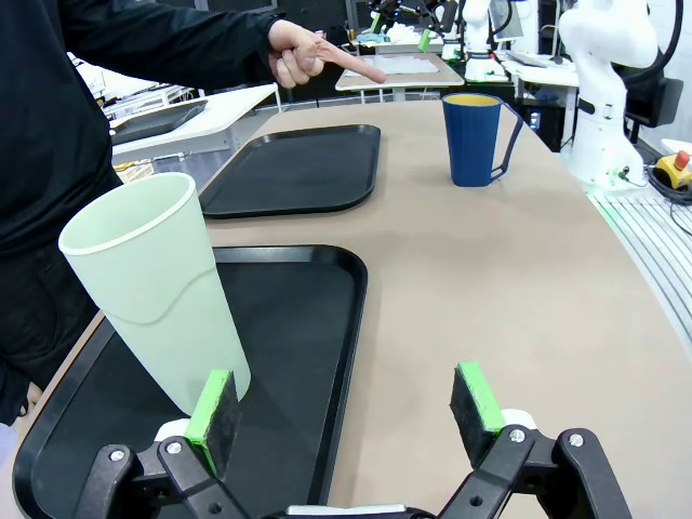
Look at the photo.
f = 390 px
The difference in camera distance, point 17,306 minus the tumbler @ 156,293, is 142 millimeters.
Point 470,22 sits 1537 millimeters from the camera.
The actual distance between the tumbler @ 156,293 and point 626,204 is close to 889 millimeters.
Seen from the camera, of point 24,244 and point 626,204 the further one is point 626,204.
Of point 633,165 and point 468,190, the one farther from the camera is point 633,165.
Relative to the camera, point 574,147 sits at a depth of 760 millimeters.
